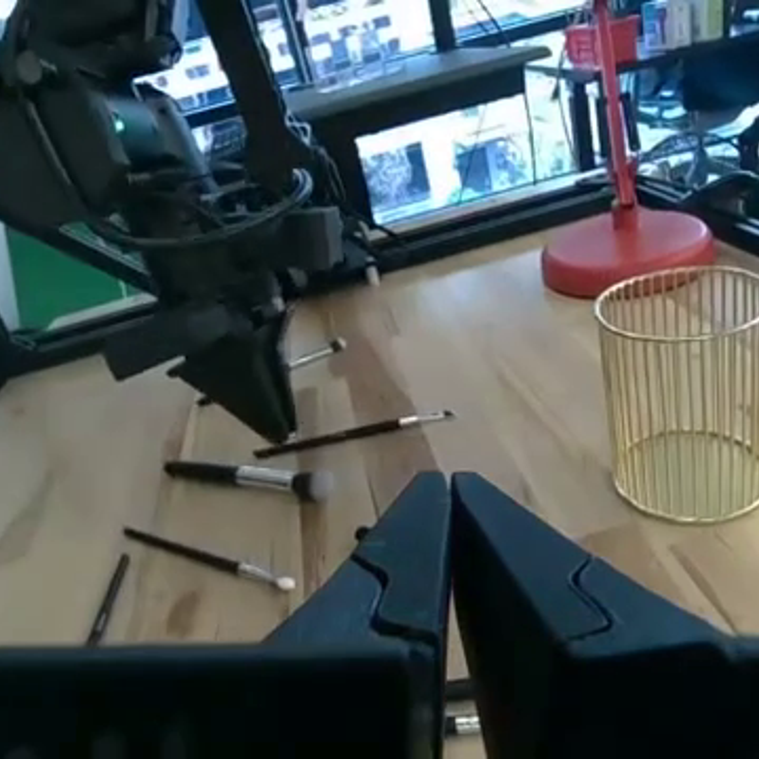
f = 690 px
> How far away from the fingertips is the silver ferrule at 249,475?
14.0 inches in a straight line.
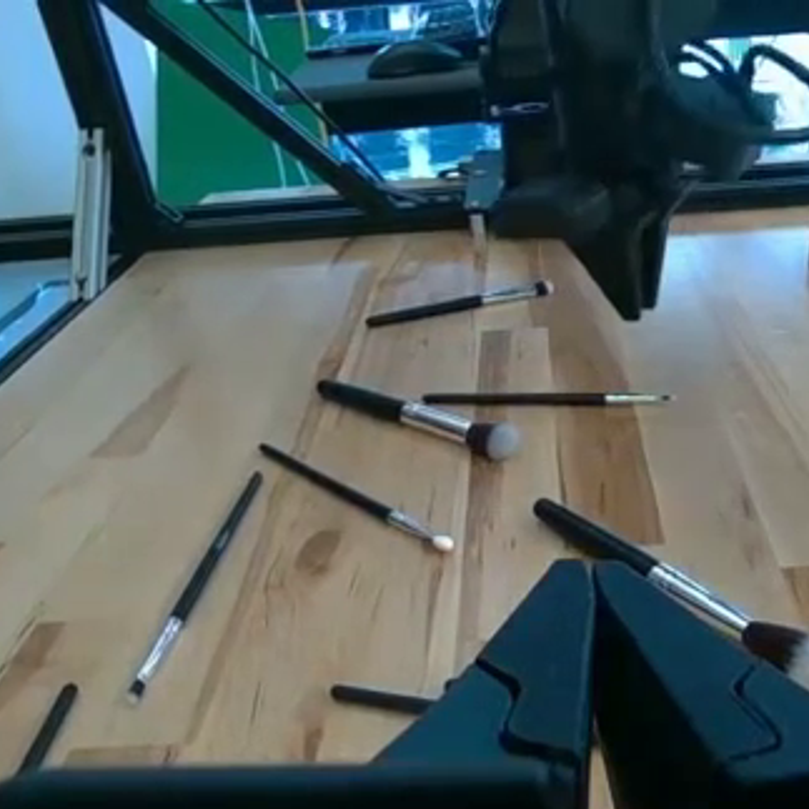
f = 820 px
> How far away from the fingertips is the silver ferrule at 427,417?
13.3 inches in a straight line.
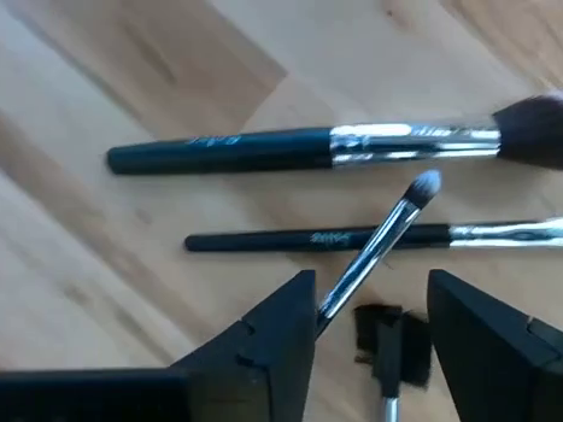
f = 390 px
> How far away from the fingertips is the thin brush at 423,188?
1.1 inches in a straight line.
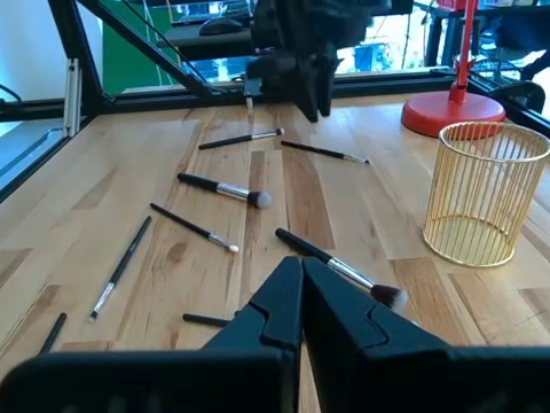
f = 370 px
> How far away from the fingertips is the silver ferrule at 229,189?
13.3 inches in a straight line.
